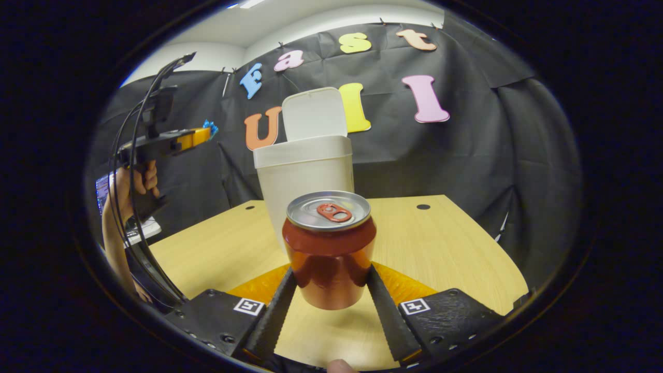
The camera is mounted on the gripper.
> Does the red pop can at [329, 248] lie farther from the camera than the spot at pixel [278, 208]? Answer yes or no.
No
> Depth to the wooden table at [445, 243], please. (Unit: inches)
That's 12.6 in.
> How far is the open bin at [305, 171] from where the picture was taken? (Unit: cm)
30.5 cm or so.
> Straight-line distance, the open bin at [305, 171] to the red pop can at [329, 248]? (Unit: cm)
Roughly 24.0 cm.
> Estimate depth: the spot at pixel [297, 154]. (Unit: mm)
I'd say 294 mm.
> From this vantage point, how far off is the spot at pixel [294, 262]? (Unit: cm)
About 10.0 cm from the camera.
